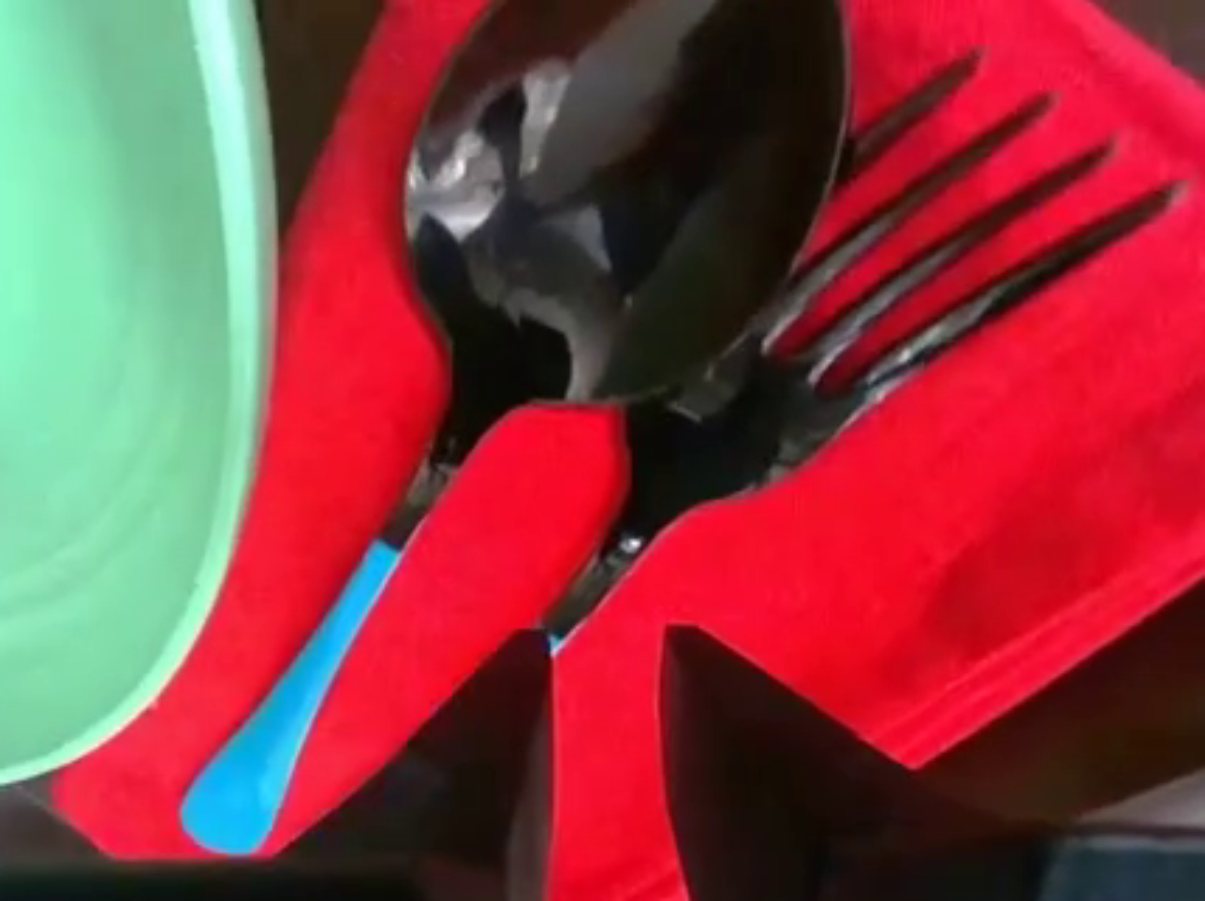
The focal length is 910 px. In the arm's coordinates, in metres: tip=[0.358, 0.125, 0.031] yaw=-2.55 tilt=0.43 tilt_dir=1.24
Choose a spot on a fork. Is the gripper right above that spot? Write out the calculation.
Fork: at (804, 416)
Spot straight below the gripper: (656, 546)
Error right in the image ≈ 0.016 m
Error up in the image ≈ 0.023 m
Image right, in the arm's axes = (cos(yaw), sin(yaw)) = (cos(-2.55), sin(-2.55)) = (-0.830, -0.558)
Image up, in the arm's axes = (-sin(yaw), cos(yaw)) = (0.558, -0.830)
Move = error right * image right + error up * image up = 0.016 * (-0.830, -0.558) + 0.023 * (0.558, -0.830) = (0.000, -0.028) m
New position = tip + move = (0.358, 0.125) + (0.000, -0.028) = (0.358, 0.097) m
Length of the move = sqrt(0.000^2 + (-0.028)^2) = 0.028 m
Lined up (within 0.02 m)? 0.028 >= 0.02, so no
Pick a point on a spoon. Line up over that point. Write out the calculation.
Spoon: at (588, 209)
Spot straight below the gripper: (656, 546)
Error right in the image ≈ -0.011 m
Error up in the image ≈ 0.047 m
Image right, in the arm's axes = (cos(yaw), sin(yaw)) = (cos(-2.55), sin(-2.55)) = (-0.830, -0.558)
Image up, in the arm's axes = (-sin(yaw), cos(yaw)) = (0.558, -0.830)
Move = error right * image right + error up * image up = -0.011 * (-0.830, -0.558) + 0.047 * (0.558, -0.830) = (0.035, -0.033) m
New position = tip + move = (0.358, 0.125) + (0.035, -0.033) = (0.393, 0.092) m
Length of the move = sqrt(0.035^2 + (-0.033)^2) = 0.048 m
Lined up before moving (within 0.02 m)? 0.048 >= 0.02, so no
